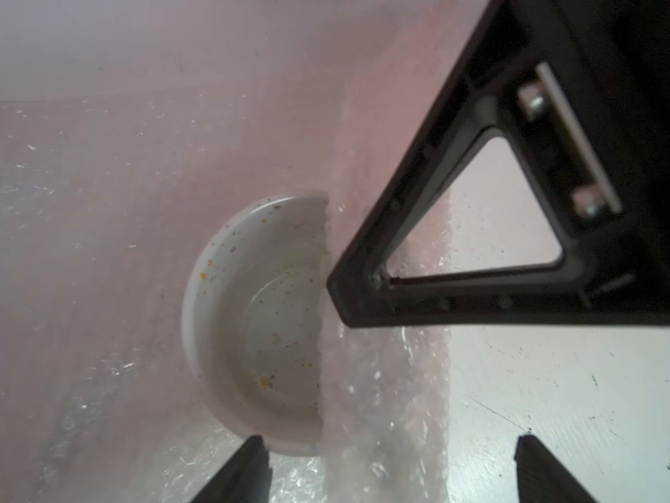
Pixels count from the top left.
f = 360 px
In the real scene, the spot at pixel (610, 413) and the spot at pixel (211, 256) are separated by 28 cm, point to point.
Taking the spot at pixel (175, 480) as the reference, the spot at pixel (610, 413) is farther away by 4 cm.
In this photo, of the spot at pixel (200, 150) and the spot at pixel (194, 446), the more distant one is the spot at pixel (200, 150).
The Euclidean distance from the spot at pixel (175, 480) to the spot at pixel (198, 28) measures 26 cm.
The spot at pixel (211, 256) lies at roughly 14 cm from the camera.
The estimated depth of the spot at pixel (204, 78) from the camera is 25 cm.
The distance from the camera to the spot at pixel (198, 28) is 27 cm.
